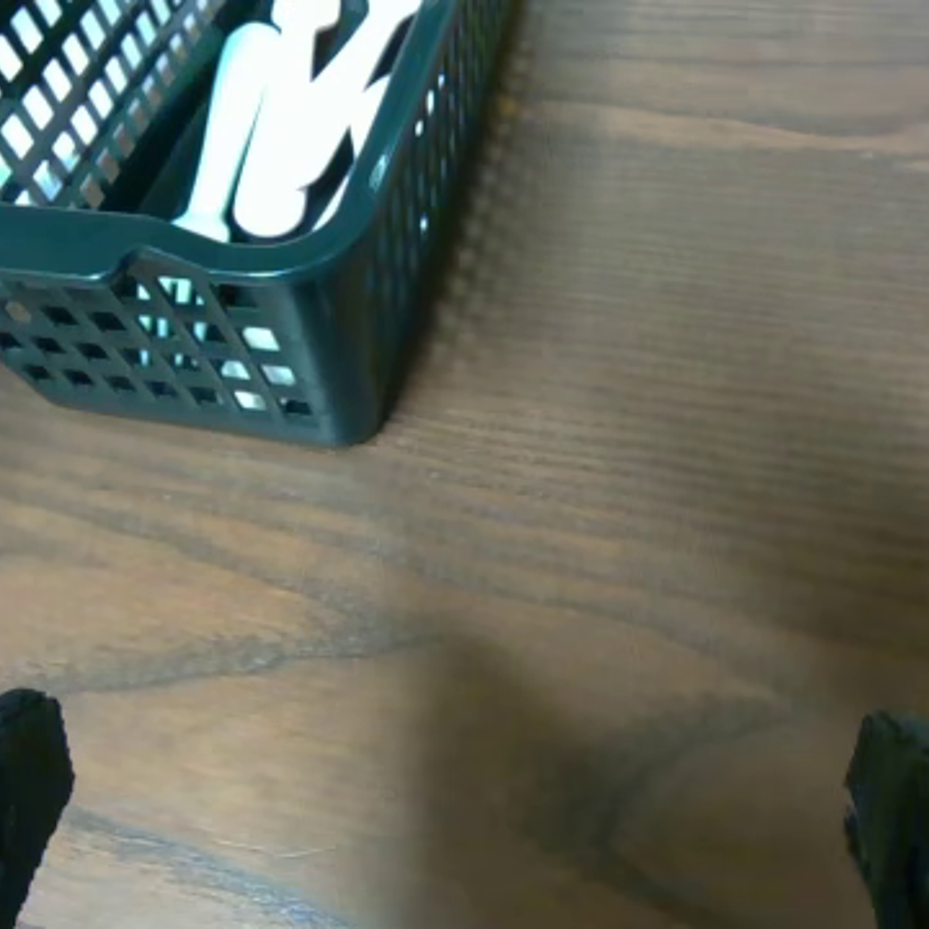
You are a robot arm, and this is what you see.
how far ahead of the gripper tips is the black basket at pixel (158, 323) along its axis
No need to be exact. Roughly 0.10 m
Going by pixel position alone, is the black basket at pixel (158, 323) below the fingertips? No
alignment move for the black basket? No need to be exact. Left by 0.06 m / up by 0.02 m
